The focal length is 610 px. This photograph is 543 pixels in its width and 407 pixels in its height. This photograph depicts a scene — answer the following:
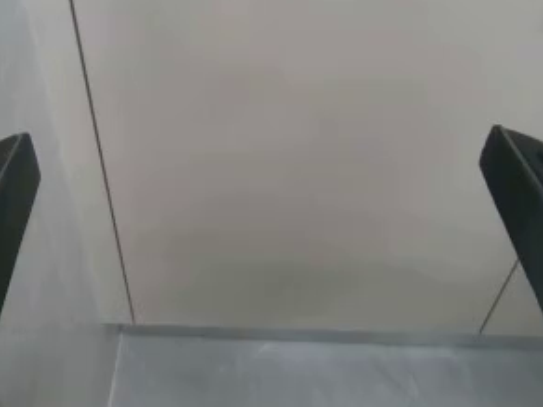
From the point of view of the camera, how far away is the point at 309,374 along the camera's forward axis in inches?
30.57

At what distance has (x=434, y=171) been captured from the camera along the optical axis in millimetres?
549

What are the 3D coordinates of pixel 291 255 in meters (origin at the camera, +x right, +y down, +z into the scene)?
(0.018, 0.052, 0.626)

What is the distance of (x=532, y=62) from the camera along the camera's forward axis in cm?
47.2

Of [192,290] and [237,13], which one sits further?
[192,290]

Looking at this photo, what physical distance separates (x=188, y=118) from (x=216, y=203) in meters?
0.102

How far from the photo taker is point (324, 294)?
26.57 inches

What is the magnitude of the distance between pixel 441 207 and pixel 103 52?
337 mm

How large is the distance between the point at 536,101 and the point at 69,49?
1.200ft

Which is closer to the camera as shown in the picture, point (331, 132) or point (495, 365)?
point (331, 132)

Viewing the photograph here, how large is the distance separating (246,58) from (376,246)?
0.840ft

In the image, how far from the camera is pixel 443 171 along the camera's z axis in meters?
0.550

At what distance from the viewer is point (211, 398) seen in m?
0.748

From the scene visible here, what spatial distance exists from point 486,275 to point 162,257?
34.1cm

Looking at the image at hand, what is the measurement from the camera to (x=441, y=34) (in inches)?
17.60

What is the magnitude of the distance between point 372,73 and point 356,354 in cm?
44.1

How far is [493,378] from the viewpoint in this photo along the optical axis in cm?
79.5

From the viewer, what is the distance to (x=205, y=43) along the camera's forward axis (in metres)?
0.441

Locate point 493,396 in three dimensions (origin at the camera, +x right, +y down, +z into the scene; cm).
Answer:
(27.1, 23.7, 78.1)

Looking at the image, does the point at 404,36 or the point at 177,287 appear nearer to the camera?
the point at 404,36

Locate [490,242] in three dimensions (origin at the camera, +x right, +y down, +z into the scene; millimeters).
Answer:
(216, 38, 626)
